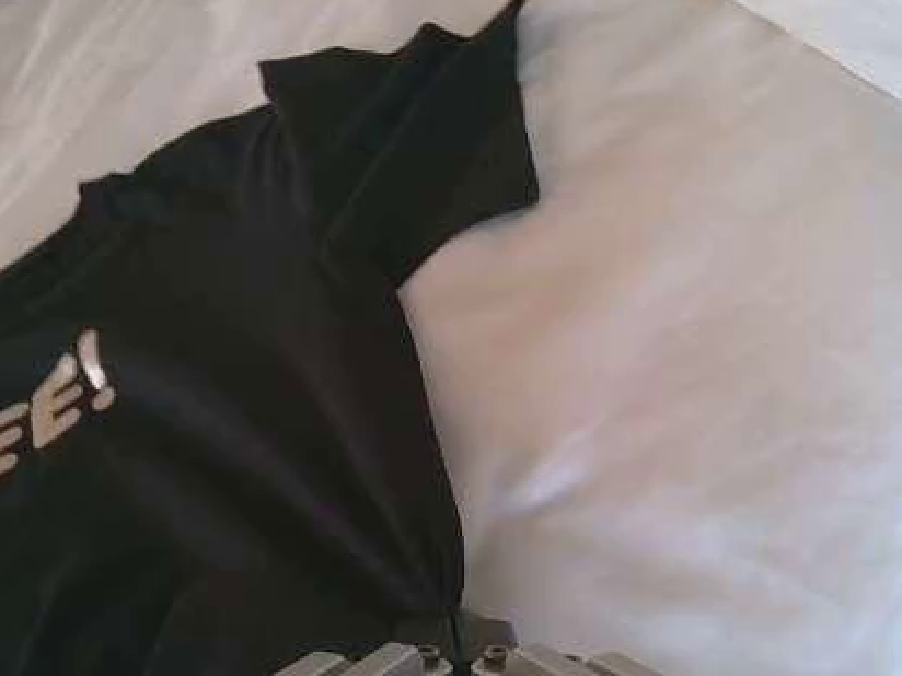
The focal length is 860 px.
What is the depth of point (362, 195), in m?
0.400
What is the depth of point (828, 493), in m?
0.220
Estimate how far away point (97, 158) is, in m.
0.661
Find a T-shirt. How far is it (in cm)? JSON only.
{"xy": [90, 491], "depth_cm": 37.9}
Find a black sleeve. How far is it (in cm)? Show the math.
Position in the image: (410, 145)
Edges: (301, 182), (522, 120)
Apparent span = sqrt((522 - 301)^2 + (182 - 120)^2) = 230 px
Real span ≈ 10.8 cm
Distance = focal length * real span / apparent span = 860 * 10.8 / 230 = 40.4 cm
